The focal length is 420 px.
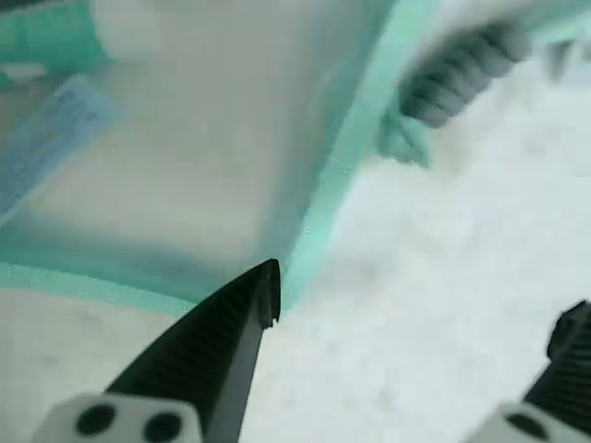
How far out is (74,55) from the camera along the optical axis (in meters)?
0.13

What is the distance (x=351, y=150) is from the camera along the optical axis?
0.472ft

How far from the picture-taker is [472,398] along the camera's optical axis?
18.2cm

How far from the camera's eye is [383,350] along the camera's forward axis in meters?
0.17

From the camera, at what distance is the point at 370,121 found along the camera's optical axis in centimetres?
14.1

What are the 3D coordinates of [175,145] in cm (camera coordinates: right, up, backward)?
(-4.5, 2.6, -14.4)

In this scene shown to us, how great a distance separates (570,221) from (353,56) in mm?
100

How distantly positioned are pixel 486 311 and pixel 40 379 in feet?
0.61

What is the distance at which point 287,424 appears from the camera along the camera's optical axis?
0.18 metres

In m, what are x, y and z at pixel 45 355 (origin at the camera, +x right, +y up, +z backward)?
(-0.107, -0.055, -0.172)

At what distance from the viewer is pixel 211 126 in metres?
0.14

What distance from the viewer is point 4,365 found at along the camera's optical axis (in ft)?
0.57

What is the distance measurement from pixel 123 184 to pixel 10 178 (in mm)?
38

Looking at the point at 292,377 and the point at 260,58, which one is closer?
the point at 260,58

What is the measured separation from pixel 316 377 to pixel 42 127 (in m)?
0.14

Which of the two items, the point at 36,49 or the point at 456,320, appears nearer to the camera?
the point at 36,49

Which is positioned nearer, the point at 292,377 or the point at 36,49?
the point at 36,49

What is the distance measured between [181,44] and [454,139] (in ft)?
0.31

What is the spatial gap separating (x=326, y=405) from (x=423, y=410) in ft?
0.14

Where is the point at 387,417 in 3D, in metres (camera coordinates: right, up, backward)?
(0.036, -0.086, -0.185)

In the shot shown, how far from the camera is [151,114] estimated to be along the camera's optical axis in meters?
0.14
